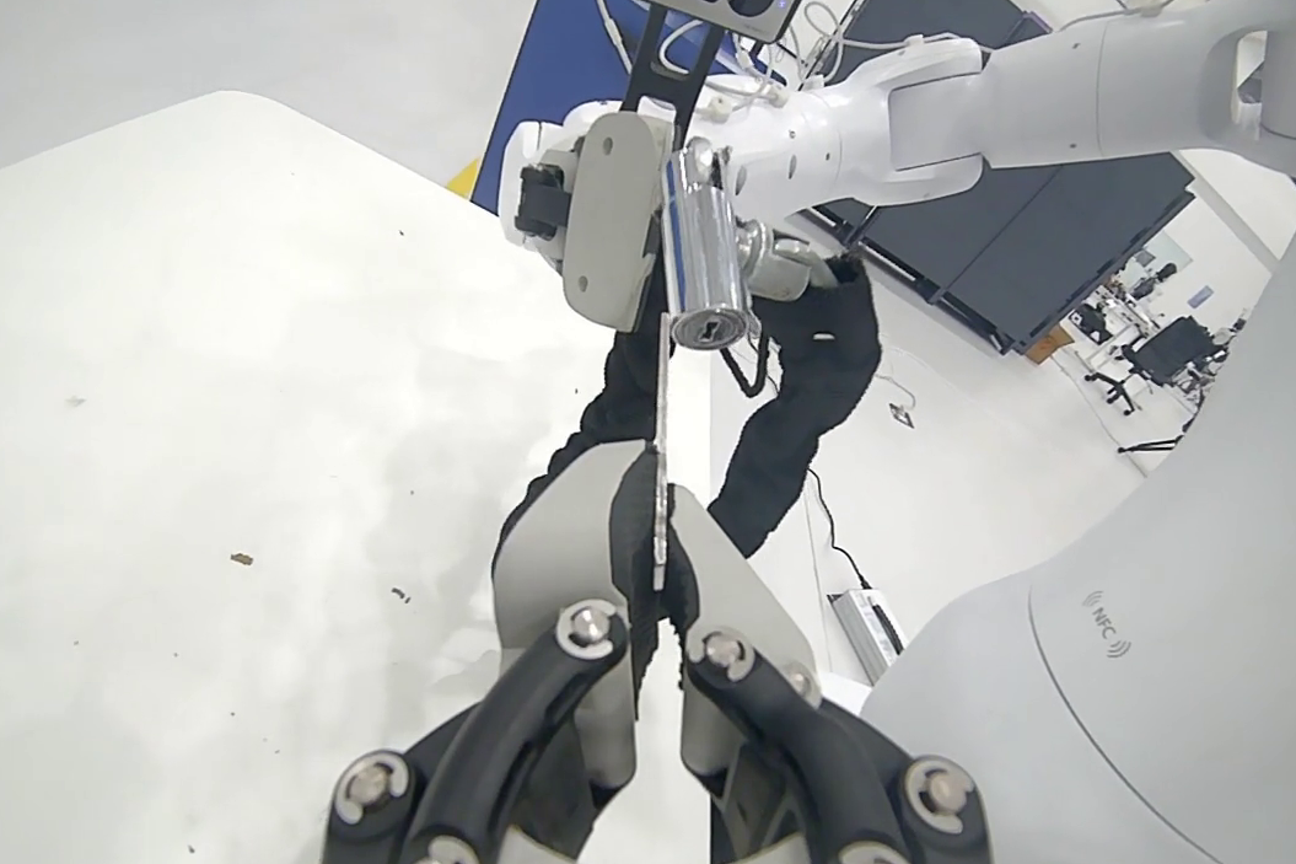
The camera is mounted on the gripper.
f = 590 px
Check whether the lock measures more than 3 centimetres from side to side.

nope

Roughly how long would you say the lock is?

5 centimetres

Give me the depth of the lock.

13 centimetres

